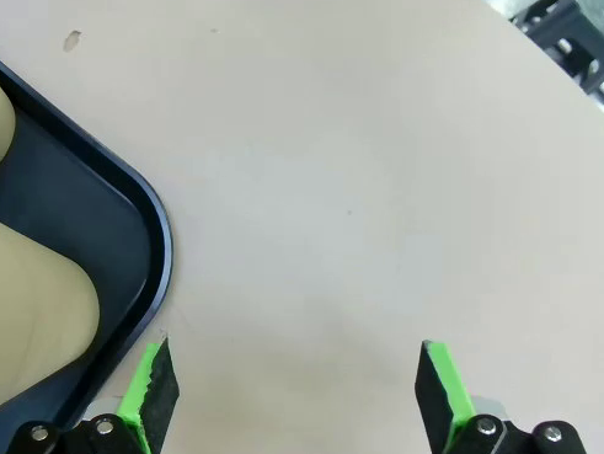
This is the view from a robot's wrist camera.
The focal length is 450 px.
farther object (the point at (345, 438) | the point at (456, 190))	the point at (456, 190)
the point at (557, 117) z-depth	31 cm
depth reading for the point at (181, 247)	24 cm
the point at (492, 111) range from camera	30 cm
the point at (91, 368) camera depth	22 cm
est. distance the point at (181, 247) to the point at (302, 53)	15 cm
